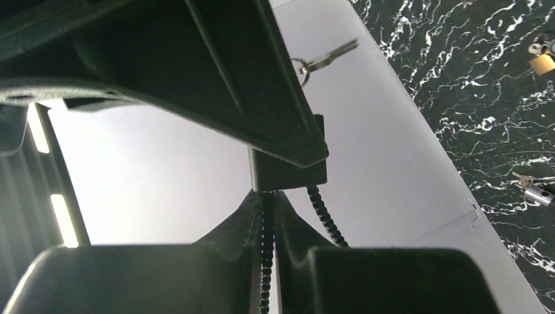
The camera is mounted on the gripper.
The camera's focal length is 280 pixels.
Judge whether the point at column 52, row 166 lies more than 40 in away from the camera. Return a boolean.
true
How much distance lies between the point at column 52, row 166 and the small brass padlock at column 542, row 63, point to point? Reply in plain English.
I get 108.1 in.
What depth would a depth sensor at the camera report for the point at column 194, row 18? Reply in plain English.
That's 3.8 in.
The small brass padlock at column 542, row 63 vs the point at column 330, row 110, which is nearer the lens? Reply in plain English.
The small brass padlock at column 542, row 63 is closer.
